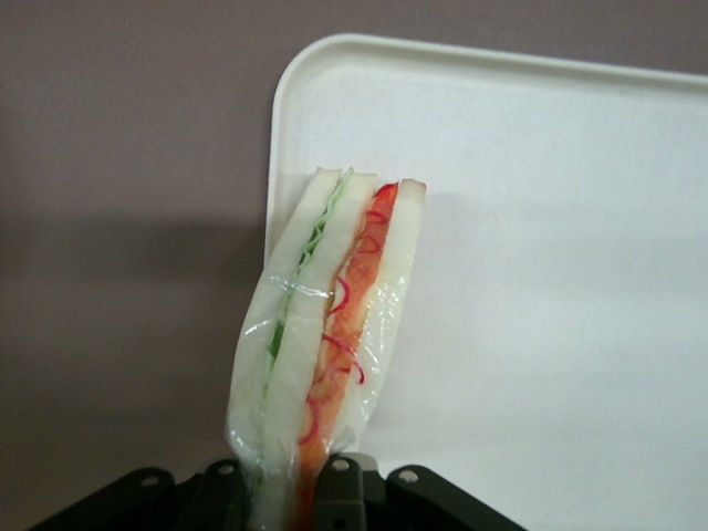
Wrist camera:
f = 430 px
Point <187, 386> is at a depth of 23 centimetres.
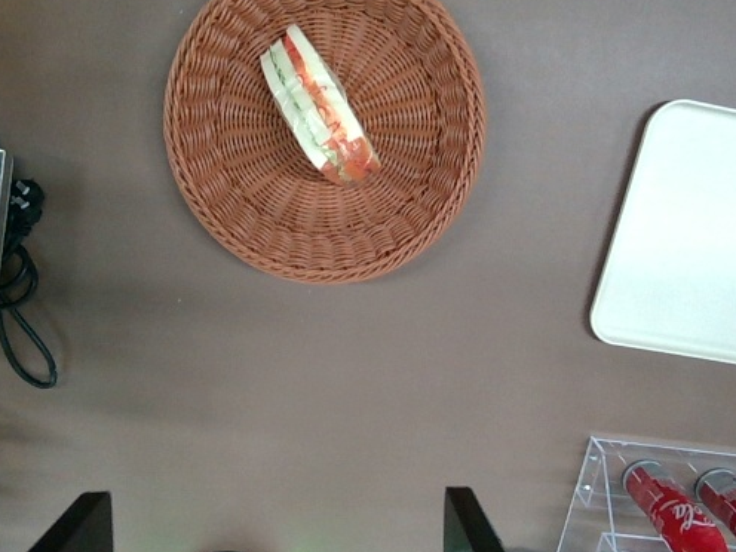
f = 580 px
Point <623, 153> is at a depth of 59 centimetres.
